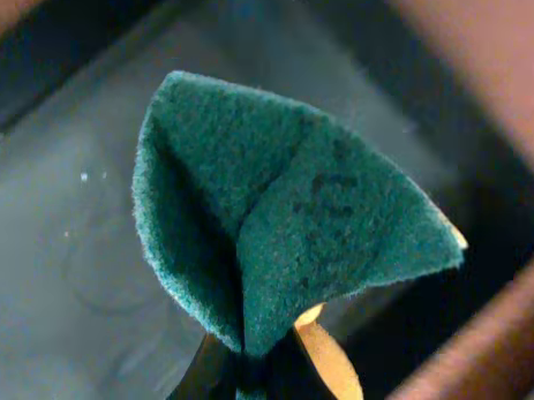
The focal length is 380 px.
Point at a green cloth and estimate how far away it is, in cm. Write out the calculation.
Location: (286, 221)
Edge pixels: (187, 310), (347, 131)
Size in pixels = sqrt((347 - 187)^2 + (310 - 131)^2) = 240 px
Real size: about 4.8 cm
Distance from the camera = focal length * real size / size in pixels = 380 * 4.8 / 240 = 7.6 cm
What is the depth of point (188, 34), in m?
0.172
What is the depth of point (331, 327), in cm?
17.3
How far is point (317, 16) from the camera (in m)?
0.176
